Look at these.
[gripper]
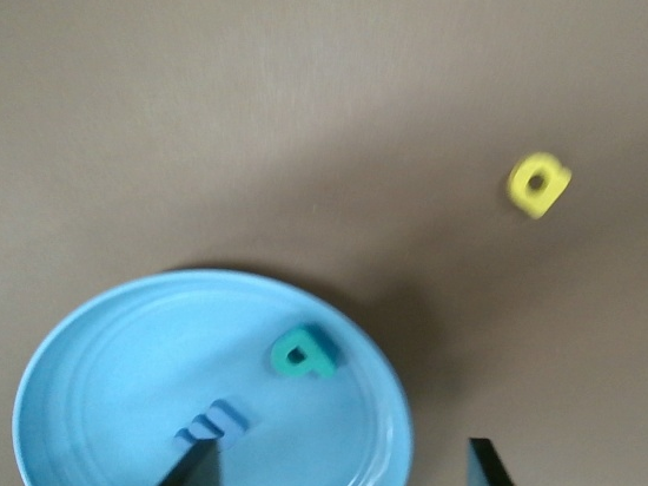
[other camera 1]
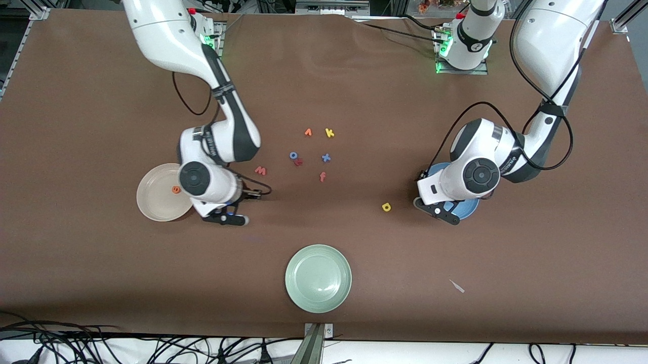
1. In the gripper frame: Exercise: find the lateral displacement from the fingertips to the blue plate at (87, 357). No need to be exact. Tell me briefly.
Just about 5 inches to the left.
